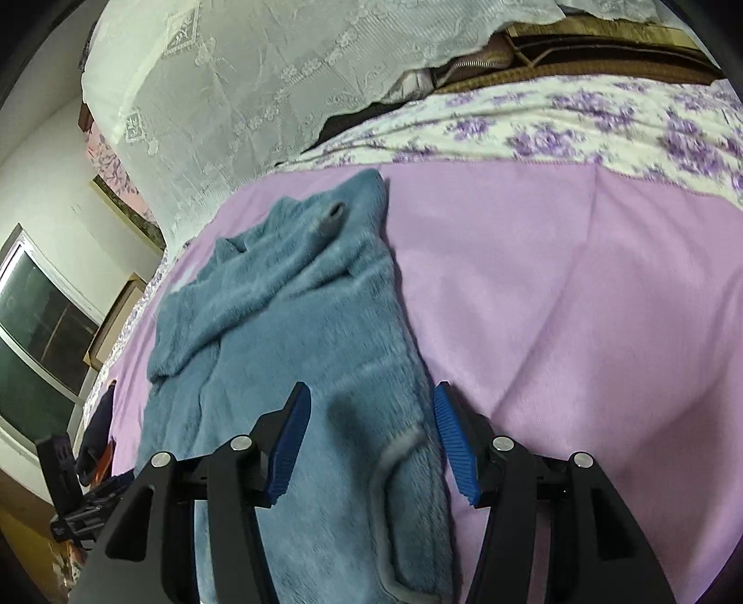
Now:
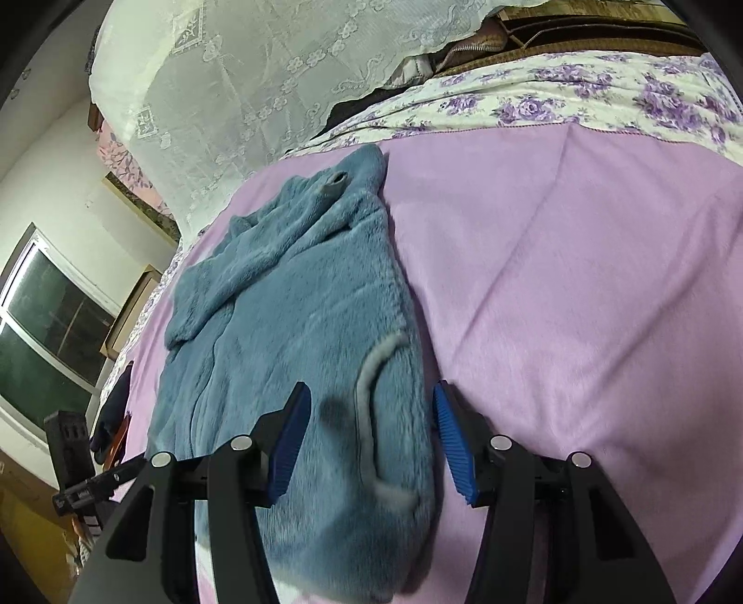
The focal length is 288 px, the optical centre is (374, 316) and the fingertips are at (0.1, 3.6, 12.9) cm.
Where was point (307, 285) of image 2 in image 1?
[303, 346]
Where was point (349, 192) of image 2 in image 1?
[349, 232]
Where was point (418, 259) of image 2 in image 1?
[433, 327]
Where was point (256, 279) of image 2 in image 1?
[244, 321]
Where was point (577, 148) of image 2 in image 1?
[605, 196]
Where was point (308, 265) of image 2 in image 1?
[303, 318]
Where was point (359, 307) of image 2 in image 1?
[368, 390]
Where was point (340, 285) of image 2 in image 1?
[343, 356]
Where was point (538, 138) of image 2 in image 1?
[561, 179]
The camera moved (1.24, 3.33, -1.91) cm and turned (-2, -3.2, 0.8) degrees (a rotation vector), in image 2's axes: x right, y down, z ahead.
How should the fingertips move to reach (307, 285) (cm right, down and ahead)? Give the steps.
Match in image 1: (303, 346)
Lens distortion: small
Without the rotation = (303, 346) rotated by (2, 3.2, -0.8) degrees = (320, 336)
Parallax in y = 336 - 285 = 51 px
Pixels from centre = 336 - 316 = 20 px
Depth = (focal length × move down - pixels from centre × move ahead) / parallax = (288 × 3.33 - 20 × (-1.91)) / 51 = (959.04 - (-38.2)) / 51 = 997.24 / 51 = 19.6 cm
Right of the camera = (x - centre x) × depth / focal length = (307 - 374) × 19.6 / 288 = -4.6 cm
Down from the camera = (y - centre y) × depth / focal length = (285 - 316) × 19.6 / 288 = -2.1 cm
From the fingertips = (right, down, depth) - fingertips = (-4.6, -2.1, 19.6) - (0.1, 3.6, 12.9) = (-4.7, -5.7, 6.7) cm
Between the fingers? no
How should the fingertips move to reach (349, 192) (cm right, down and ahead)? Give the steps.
Match in image 1: (349, 232)
Lens distortion: too large to triangulate
Estimated depth ≈ 22.2 cm
Right of the camera ≈ -2.1 cm
Down from the camera ≈ -10.2 cm
From the fingertips = (right, down, depth) - fingertips = (-2.1, -10.2, 22.2) - (0.1, 3.6, 12.9) = (-2.2, -13.8, 9.3) cm
Between the fingers? no
